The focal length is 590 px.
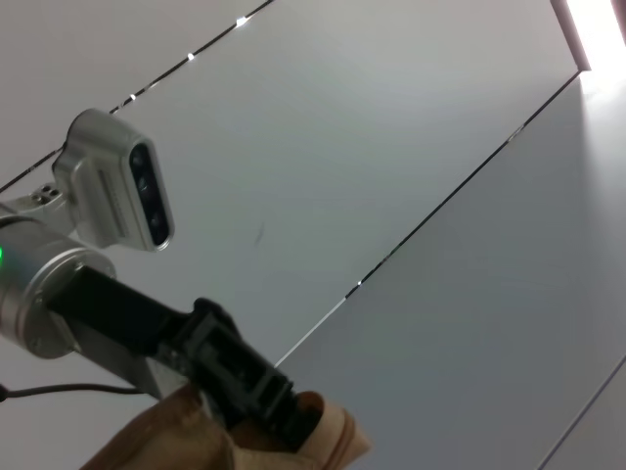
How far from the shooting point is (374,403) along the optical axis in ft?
2.150

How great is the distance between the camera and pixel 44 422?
2.434 ft

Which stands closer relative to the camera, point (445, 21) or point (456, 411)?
point (456, 411)

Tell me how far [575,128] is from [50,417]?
80.9 cm

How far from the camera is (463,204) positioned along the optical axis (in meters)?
0.836

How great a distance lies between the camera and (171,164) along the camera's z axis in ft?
2.486

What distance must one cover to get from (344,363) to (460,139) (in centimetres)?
41.5

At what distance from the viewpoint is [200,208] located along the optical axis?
785mm

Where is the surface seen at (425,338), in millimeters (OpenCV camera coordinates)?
(123, 118, 689)

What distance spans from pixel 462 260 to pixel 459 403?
8.21 inches

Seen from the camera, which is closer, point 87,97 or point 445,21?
point 87,97

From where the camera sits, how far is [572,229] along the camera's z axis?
2.343 ft

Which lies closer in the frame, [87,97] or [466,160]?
[87,97]

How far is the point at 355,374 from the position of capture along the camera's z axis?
2.292 feet

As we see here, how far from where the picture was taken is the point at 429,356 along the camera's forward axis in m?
0.667

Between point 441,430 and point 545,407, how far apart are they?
3.98 inches

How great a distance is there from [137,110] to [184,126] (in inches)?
2.37

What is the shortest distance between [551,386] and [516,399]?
1.35 inches

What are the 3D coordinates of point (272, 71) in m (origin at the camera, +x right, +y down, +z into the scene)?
(-0.064, -0.221, 0.800)

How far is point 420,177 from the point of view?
89.6 centimetres

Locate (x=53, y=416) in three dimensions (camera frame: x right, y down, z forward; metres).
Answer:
(-0.332, 0.225, 0.746)
